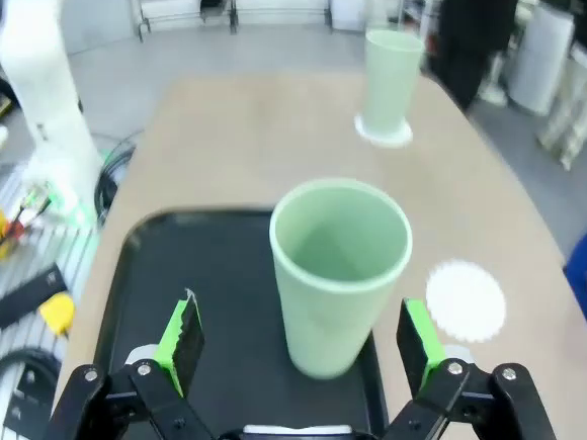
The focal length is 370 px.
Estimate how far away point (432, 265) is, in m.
0.39
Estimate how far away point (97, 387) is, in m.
0.08
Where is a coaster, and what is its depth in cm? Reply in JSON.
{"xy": [403, 137], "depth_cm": 57.3}
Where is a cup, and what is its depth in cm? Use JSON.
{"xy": [394, 53], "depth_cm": 45.5}
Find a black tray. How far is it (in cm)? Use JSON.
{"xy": [212, 253], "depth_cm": 39.6}
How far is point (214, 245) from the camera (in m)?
0.41
